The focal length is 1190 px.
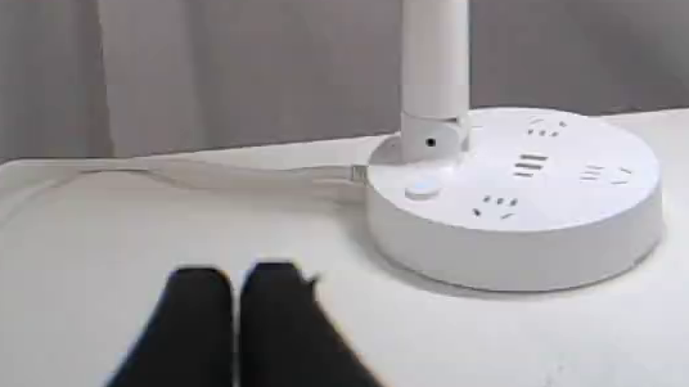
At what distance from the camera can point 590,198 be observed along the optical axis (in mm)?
579

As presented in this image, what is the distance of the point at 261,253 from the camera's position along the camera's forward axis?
613 millimetres

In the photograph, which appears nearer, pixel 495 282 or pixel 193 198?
pixel 495 282

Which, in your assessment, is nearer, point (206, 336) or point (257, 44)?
point (206, 336)

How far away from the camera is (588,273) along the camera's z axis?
564mm

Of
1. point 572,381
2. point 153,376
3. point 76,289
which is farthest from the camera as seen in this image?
point 76,289

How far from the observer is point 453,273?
57.1cm

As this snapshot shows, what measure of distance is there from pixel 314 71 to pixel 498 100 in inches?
9.56

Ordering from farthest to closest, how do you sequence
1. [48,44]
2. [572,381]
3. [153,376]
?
[48,44], [572,381], [153,376]

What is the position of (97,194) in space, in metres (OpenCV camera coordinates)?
(-0.145, 0.001, 0.689)

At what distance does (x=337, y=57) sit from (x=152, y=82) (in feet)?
0.784

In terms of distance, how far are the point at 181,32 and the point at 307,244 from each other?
912mm

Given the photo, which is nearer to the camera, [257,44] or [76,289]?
[76,289]

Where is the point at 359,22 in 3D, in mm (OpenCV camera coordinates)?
(18, -213, 1482)

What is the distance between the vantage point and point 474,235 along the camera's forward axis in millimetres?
560

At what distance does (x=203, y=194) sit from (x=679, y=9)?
103.1 cm

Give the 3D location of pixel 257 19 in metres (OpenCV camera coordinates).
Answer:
(-0.109, -0.217, 1.478)

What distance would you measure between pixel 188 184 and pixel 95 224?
0.064 meters

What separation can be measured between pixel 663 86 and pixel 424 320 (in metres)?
1.113

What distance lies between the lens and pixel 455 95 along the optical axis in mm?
606

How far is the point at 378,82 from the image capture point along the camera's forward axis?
4.952 feet

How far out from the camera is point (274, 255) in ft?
2.000

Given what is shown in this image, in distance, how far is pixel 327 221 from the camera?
0.641m
